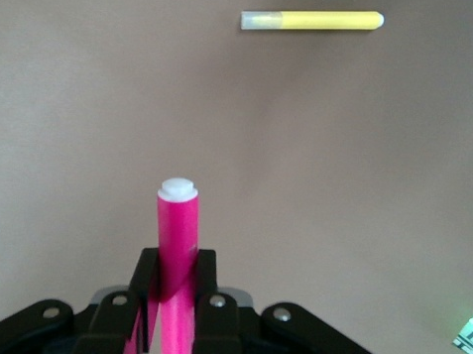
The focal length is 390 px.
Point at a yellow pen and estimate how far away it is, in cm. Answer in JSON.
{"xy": [312, 21], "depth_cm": 35.1}
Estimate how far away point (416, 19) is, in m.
0.370
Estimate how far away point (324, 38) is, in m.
0.365
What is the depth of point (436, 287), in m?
0.483
